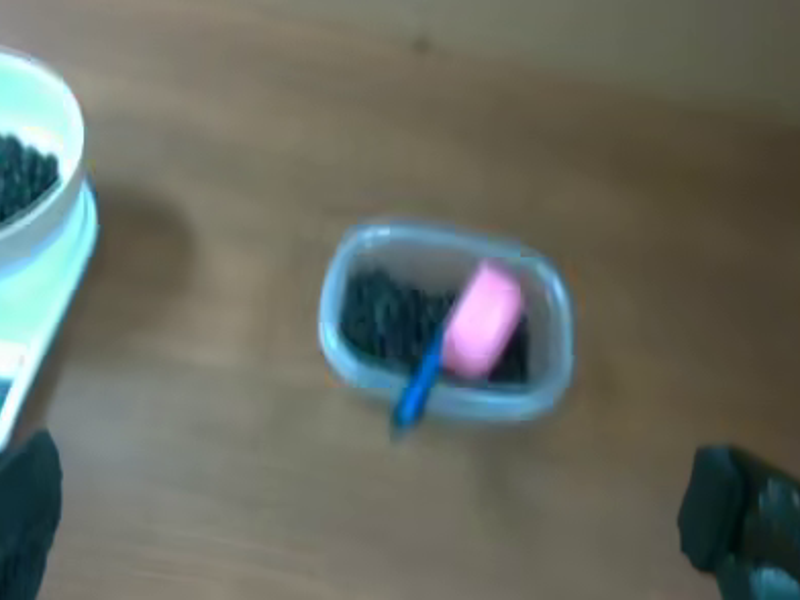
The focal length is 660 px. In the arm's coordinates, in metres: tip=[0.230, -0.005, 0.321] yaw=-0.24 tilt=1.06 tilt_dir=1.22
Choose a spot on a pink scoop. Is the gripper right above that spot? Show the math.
Pink scoop: at (486, 319)
Spot straight below the gripper: below the picture
Offset right in the picture ≈ 0.111 m
Offset up in the picture ≈ 0.168 m
Picture right, in the arm's axes = (cos(yaw), sin(yaw)) = (cos(-0.24), sin(-0.24)) = (0.971, -0.238)
Picture up, in the arm's axes = (-sin(yaw), cos(yaw)) = (0.238, 0.971)
Move = offset right × picture right + offset up × picture up = 0.111 × (0.971, -0.238) + 0.168 × (0.238, 0.971) = (0.148, 0.137) m
Goal = tip + move = (0.230, -0.005) + (0.148, 0.137) = (0.378, 0.132) m
Distance to move = √(0.148² + 0.137²) = 0.202 m
Lined up (within 0.02 m)? 0.202 ≥ 0.02, so no
